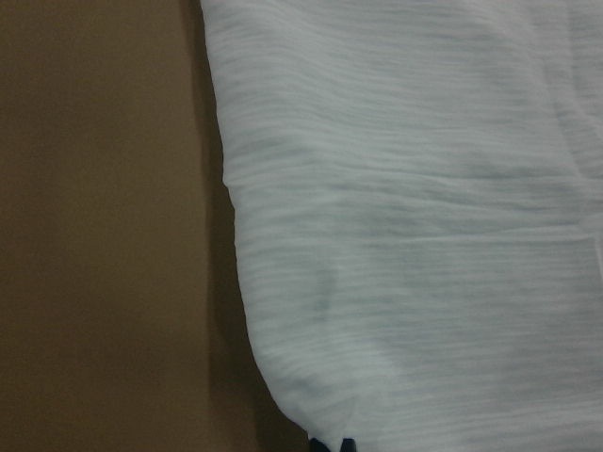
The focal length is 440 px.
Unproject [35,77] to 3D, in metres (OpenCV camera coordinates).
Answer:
(-0.111, -0.063, 0.181)

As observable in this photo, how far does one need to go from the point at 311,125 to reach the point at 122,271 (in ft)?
0.311

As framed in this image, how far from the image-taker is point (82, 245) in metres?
0.171

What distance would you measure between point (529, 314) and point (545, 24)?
164mm

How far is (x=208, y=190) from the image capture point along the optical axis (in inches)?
7.29

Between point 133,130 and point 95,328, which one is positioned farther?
point 133,130

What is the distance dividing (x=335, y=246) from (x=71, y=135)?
117mm

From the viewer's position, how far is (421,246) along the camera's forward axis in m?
0.188

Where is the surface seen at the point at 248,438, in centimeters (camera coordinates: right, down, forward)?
(-2.1, 8.1, 16.8)

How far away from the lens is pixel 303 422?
0.148 m

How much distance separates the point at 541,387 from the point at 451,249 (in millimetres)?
71

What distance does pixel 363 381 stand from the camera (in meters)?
0.159

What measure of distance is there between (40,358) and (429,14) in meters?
0.235

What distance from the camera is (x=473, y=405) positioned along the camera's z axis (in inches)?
7.06

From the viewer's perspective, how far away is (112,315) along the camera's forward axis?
0.167 metres

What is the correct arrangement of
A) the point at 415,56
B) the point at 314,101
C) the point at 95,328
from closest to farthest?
1. the point at 95,328
2. the point at 314,101
3. the point at 415,56

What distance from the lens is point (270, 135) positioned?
0.171 meters

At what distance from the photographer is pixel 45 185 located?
17.3 cm

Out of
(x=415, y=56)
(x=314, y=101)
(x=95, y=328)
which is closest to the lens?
(x=95, y=328)

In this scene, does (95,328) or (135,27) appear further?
(135,27)

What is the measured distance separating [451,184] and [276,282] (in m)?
0.095

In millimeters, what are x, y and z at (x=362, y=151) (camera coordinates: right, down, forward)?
(26, -33, 186)

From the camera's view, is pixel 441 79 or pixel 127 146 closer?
pixel 127 146
